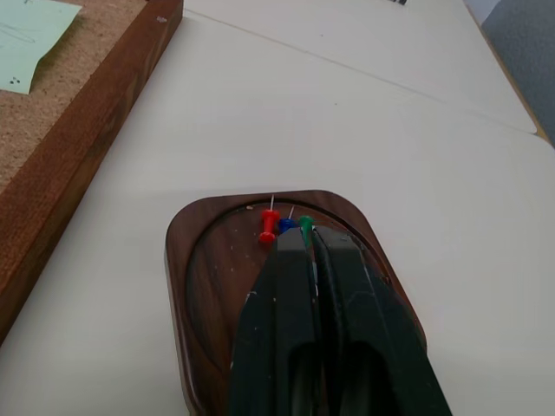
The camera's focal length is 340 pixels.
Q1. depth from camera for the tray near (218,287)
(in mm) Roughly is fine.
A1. 124

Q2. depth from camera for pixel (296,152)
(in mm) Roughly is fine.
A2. 192

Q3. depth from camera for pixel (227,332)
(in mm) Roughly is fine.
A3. 115

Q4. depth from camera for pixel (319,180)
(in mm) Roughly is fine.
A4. 184

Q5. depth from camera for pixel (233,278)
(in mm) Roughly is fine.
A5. 128

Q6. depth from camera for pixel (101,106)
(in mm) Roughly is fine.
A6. 153

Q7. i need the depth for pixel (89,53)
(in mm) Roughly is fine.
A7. 176

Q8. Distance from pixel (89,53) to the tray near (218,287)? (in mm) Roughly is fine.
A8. 143

